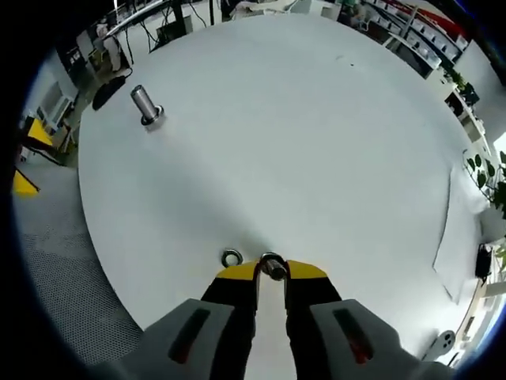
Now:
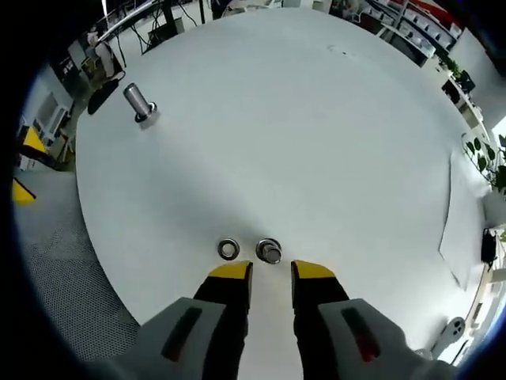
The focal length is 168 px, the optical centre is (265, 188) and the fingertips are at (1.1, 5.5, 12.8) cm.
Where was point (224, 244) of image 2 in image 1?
[227, 254]
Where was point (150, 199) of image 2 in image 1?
[154, 204]
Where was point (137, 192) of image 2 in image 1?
[141, 196]
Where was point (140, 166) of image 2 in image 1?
[145, 170]
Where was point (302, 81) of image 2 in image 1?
[308, 91]
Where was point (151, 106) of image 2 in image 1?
[158, 109]
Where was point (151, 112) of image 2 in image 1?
[158, 115]
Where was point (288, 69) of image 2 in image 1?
[296, 77]
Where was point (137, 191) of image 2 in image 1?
[141, 195]
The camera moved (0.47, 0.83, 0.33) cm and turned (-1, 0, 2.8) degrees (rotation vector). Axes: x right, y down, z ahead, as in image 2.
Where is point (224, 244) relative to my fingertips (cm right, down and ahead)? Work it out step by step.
Same point in image 1: (227, 254)
Lens distortion: small
Without the rotation = (227, 254) rotated by (1, 0, -2.8) degrees = (230, 252)
Parallax in y = 252 − 244 = 8 px, too small to triangulate
Estimated depth ≈ 13.7 cm
Right of the camera ≈ -3.6 cm
Down from the camera ≈ 4.9 cm
From the fingertips = (right, down, depth) − fingertips = (-3.6, 4.9, 13.7) − (1.1, 5.5, 12.8) = (-4.7, -0.6, 0.9) cm
If I closed now, would that point be between the fingertips? maybe
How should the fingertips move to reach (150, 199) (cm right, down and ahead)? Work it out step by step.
Same point in image 1: (154, 204)
Lens distortion: too large to triangulate
Estimated depth ≈ 14.7 cm
Right of the camera ≈ -12.2 cm
Down from the camera ≈ 1.2 cm
From the fingertips = (right, down, depth) − fingertips = (-12.2, 1.2, 14.7) − (1.1, 5.5, 12.8) = (-13.3, -4.3, 1.9) cm
If I closed now, would that point be between the fingertips? no
